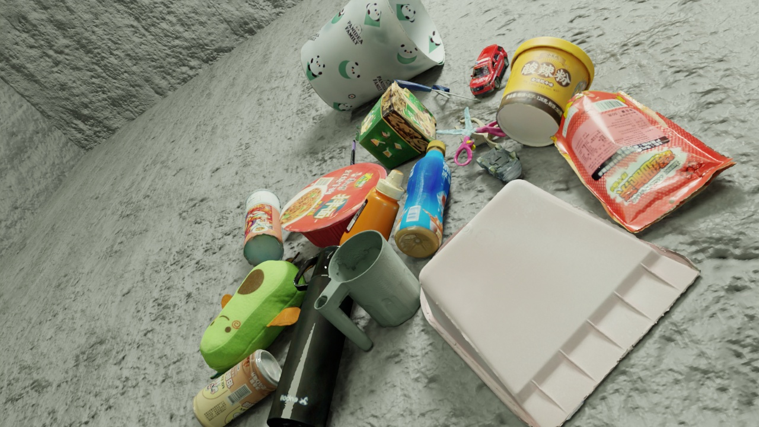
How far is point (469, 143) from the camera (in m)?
0.836
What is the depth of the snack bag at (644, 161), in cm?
63.8
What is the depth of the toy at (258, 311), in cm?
82.9
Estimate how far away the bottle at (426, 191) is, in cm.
81.0
